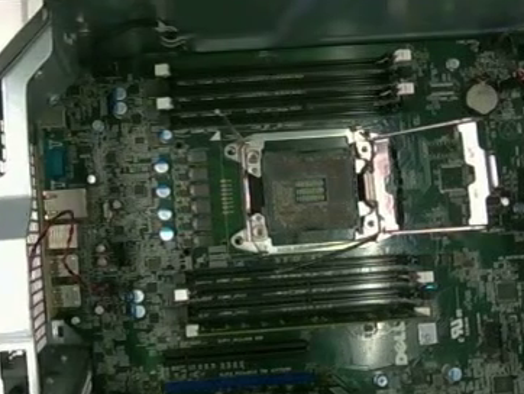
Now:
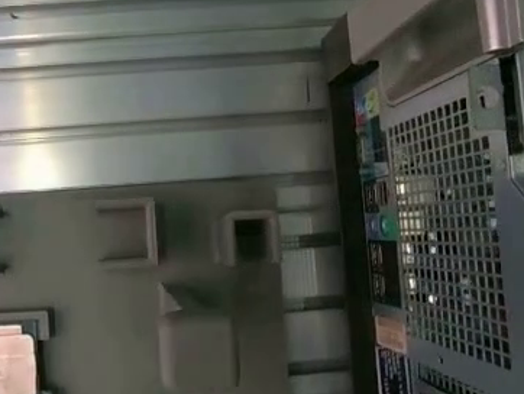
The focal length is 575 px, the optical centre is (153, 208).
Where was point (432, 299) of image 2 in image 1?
hidden
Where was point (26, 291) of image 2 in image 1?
out of view
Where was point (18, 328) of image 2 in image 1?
out of view
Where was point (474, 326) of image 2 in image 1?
hidden
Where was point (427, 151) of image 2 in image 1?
hidden
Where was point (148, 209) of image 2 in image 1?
out of view
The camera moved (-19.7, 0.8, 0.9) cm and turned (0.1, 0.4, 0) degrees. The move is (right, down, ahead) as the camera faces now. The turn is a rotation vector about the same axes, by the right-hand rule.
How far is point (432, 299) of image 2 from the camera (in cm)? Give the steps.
Same point in image 1: hidden, so can't triangulate
Estimated depth: about 27.8 cm
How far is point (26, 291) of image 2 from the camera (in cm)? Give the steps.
Same point in image 1: out of view, so can't triangulate
Estimated depth: about 34.9 cm
